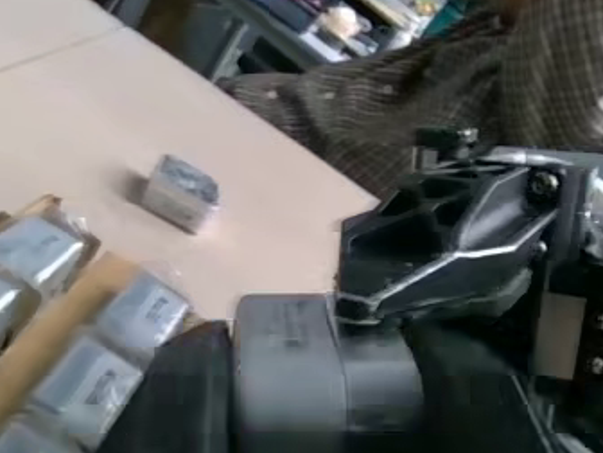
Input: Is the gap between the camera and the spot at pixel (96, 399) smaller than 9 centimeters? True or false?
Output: False
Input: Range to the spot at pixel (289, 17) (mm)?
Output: 1498 millimeters or so.
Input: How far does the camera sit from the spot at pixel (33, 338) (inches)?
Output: Approximately 8.5 inches.
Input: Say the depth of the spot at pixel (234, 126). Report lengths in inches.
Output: Close to 25.5 inches.
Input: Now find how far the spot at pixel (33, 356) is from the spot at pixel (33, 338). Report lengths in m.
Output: Somewhere around 0.009 meters.
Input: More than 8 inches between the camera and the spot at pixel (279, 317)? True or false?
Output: False
